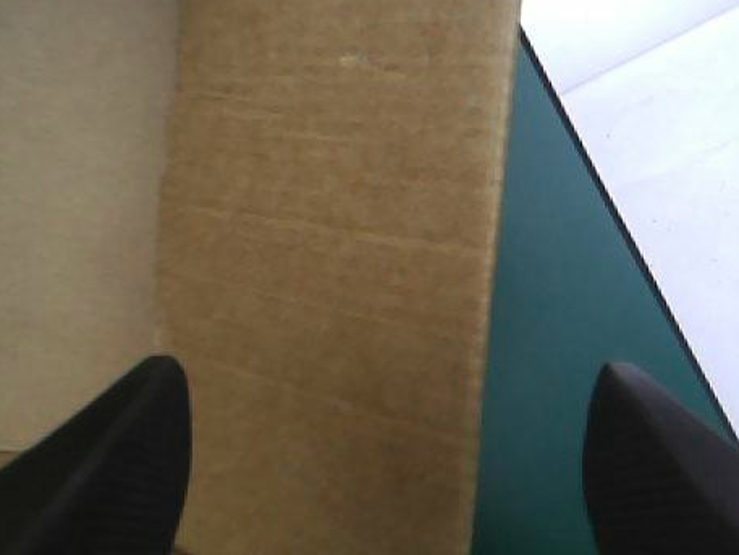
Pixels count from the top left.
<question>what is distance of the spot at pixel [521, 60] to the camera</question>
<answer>Roughly 25.4 cm.</answer>
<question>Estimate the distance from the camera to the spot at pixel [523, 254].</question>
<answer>Roughly 26.4 cm.</answer>
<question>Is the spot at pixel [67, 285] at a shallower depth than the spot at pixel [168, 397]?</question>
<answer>No.</answer>
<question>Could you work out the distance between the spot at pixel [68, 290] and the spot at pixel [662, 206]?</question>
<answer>Roughly 20.4 cm.</answer>
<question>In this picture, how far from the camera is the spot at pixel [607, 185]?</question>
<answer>Roughly 27.1 cm.</answer>
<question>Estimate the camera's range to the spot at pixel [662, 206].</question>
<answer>Roughly 27.2 cm.</answer>
